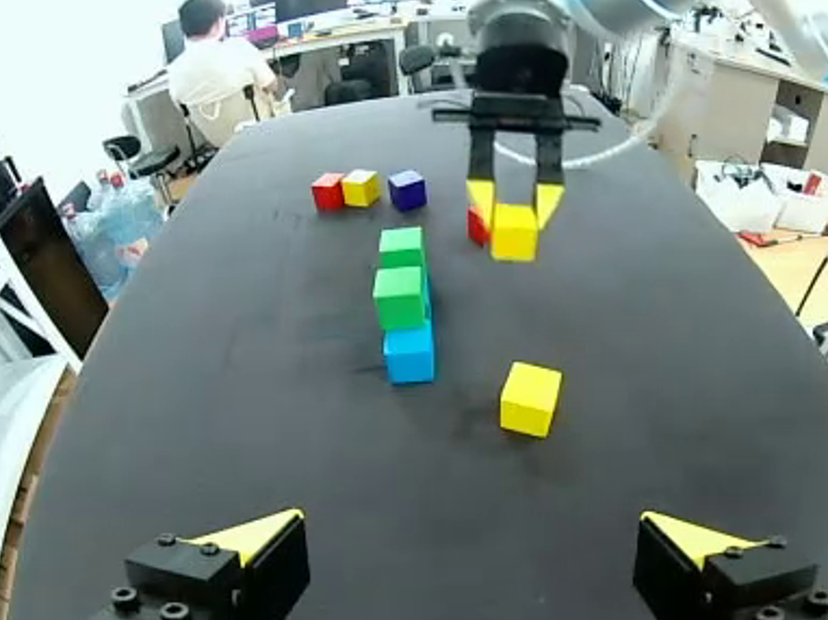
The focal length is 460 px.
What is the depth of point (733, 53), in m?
1.536
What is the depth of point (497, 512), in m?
0.247
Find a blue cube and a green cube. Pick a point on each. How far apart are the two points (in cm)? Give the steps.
Blue cube: pixel (408, 347), depth: about 29.4 cm
Green cube: pixel (397, 293), depth: about 28.5 cm
Gap in the image plane: about 3.5 cm
Depth gap = 29.4 - 28.5 = 0.9 cm
Distance = sqrt(gap in the image plane^2 + depth gap^2) = sqrt(3.5^2 + 0.9^2) = 3.6 cm
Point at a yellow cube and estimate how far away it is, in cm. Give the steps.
Position in the image: (532, 386)
Opposite edges: (520, 432), (536, 367)
Size in the image = sqrt((536 - 520)^2 + (432 - 367)^2) = 67 px
Real size: about 4.1 cm
Distance from the camera = focal length * real size / size in the image = 460 * 4.1 / 67 = 28.1 cm
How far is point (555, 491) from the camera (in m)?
0.255
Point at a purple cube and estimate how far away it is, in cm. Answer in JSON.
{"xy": [408, 185], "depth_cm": 44.8}
